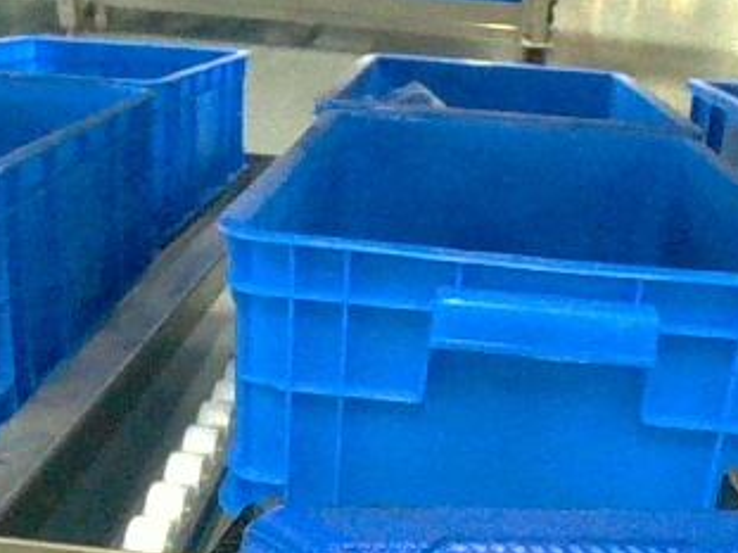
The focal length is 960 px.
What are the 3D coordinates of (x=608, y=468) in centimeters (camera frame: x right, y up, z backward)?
(11.9, -9.6, -46.8)

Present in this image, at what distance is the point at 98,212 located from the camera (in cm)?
75.1

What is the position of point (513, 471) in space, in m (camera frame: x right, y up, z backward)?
(0.072, -0.098, -0.474)

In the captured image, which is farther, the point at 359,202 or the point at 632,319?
the point at 359,202

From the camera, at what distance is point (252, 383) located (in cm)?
47.4

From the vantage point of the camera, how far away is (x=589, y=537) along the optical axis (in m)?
0.070

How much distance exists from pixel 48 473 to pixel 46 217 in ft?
0.604

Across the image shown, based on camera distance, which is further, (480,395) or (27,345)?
(27,345)

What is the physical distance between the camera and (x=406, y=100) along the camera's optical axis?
3.603 feet

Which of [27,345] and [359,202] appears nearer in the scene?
[27,345]

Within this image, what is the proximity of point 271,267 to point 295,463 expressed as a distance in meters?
0.106

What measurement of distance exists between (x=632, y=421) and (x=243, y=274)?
0.652 ft

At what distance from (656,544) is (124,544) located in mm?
475

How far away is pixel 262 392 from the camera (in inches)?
18.68

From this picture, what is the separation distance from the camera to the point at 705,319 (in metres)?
0.432

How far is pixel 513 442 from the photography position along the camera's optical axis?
46.8cm

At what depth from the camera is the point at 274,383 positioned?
468 mm

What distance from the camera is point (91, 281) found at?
0.738m

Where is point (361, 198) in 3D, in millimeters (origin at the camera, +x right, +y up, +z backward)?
(-6, 69, -861)

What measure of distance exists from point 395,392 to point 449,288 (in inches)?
2.44

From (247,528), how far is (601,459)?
1.362 ft

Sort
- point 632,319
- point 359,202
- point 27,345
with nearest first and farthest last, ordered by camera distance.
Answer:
point 632,319
point 27,345
point 359,202

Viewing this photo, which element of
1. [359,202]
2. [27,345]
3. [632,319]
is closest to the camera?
[632,319]
